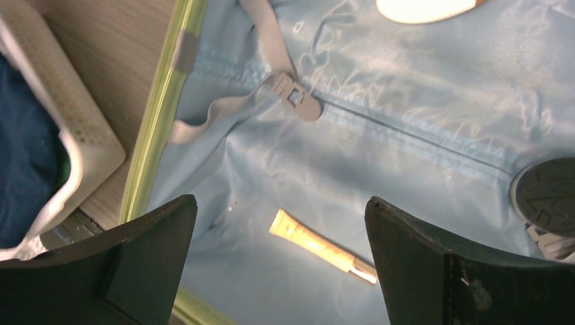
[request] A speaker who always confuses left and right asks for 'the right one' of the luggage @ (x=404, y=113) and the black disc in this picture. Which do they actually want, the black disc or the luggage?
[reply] The luggage
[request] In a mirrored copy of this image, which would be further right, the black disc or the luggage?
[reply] The luggage
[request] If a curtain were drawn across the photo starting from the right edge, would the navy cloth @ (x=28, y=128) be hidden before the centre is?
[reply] No
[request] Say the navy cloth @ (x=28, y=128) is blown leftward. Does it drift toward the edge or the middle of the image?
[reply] The edge
